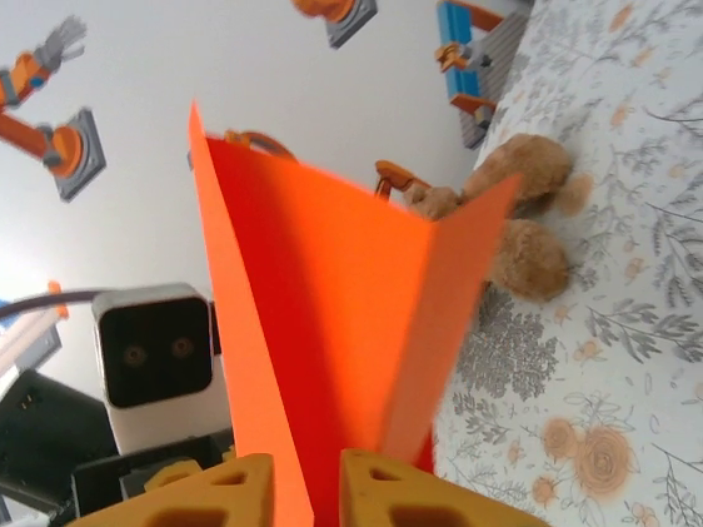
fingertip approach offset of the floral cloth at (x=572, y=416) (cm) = 20.5
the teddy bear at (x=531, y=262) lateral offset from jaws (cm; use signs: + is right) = +17.7
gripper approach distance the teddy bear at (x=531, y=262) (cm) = 28.9
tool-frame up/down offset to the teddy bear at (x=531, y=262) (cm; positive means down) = +7.5
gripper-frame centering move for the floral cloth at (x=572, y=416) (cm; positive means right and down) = (+18.9, +15.9)
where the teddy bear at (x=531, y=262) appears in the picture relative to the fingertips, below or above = above
